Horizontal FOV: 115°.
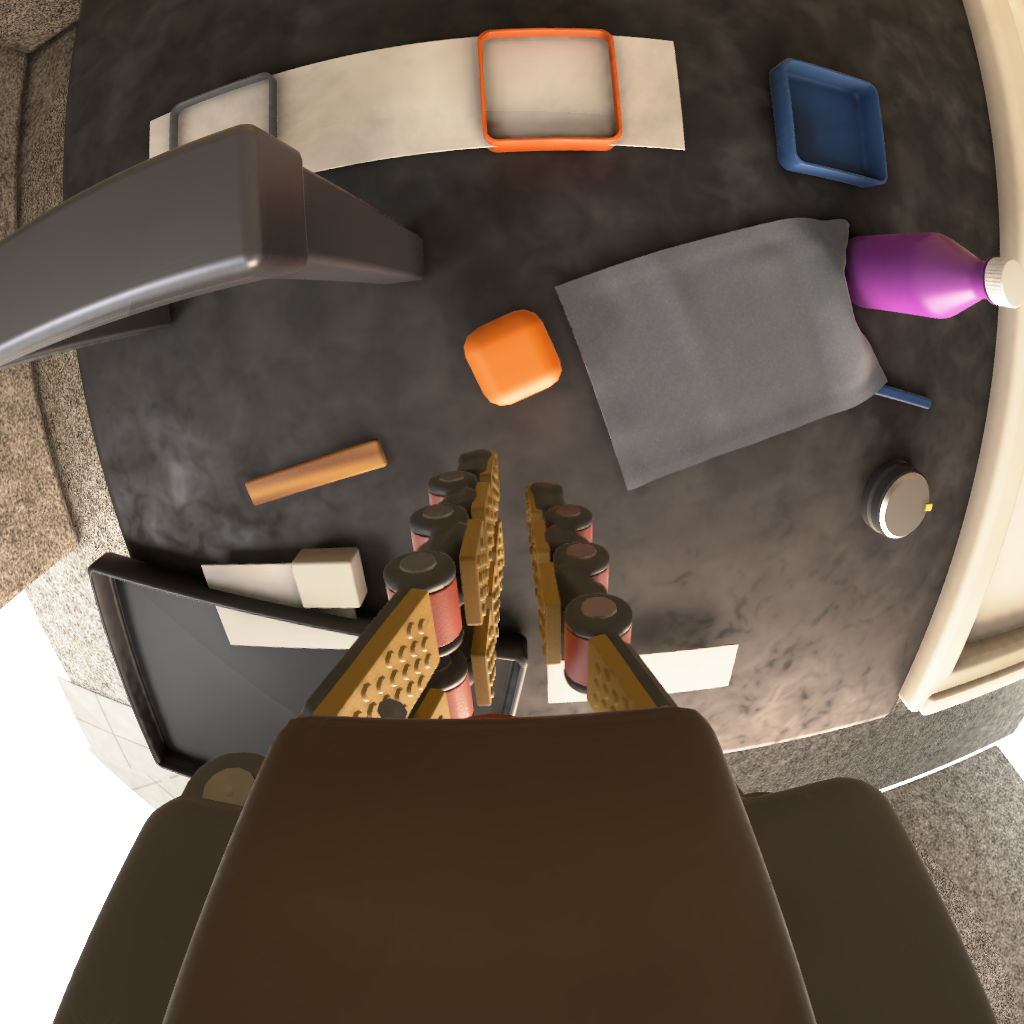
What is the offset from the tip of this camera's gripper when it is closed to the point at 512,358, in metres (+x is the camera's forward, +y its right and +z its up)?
(0.168, 0.000, 0.110)

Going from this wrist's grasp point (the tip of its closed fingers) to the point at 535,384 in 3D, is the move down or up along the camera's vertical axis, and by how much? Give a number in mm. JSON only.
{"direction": "up", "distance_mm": 94}

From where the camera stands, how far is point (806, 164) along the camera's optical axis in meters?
0.288

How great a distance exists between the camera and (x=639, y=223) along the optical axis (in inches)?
13.56

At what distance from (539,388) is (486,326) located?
0.057 metres

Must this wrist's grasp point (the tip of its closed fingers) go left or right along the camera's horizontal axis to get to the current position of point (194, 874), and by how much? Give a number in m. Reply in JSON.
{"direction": "left", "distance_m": 0.033}

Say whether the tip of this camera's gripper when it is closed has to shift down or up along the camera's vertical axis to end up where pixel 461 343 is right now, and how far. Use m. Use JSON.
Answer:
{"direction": "up", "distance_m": 0.138}

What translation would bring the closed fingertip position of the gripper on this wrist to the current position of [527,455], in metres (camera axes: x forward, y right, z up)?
(0.254, 0.012, 0.053)

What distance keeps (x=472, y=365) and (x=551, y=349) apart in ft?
0.184

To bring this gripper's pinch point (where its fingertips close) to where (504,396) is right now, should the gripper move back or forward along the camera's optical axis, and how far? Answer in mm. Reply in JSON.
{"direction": "forward", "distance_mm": 181}

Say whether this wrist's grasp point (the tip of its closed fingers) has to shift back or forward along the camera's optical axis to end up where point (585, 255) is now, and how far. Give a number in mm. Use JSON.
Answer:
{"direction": "forward", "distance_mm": 187}

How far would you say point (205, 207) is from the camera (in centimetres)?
10.2

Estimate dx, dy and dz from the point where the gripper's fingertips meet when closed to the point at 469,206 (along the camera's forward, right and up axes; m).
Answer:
(0.172, -0.033, 0.238)

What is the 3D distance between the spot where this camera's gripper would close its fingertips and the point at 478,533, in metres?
0.053

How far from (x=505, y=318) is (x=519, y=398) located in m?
0.058

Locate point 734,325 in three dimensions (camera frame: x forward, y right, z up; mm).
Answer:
(372, 182, 153)

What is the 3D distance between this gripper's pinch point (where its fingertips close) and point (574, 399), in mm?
259

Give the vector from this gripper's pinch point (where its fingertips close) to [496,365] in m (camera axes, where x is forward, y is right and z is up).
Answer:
(0.170, -0.011, 0.106)

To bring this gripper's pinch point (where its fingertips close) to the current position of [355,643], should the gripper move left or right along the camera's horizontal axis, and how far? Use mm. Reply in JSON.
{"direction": "left", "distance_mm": 26}

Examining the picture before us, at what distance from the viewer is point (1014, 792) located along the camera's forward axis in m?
1.687
